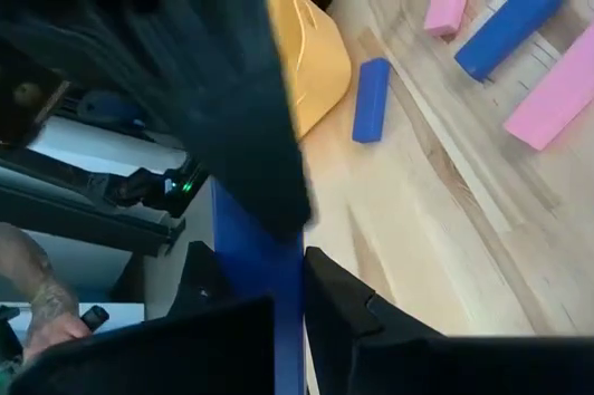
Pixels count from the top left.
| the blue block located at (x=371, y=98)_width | 3 cm. |
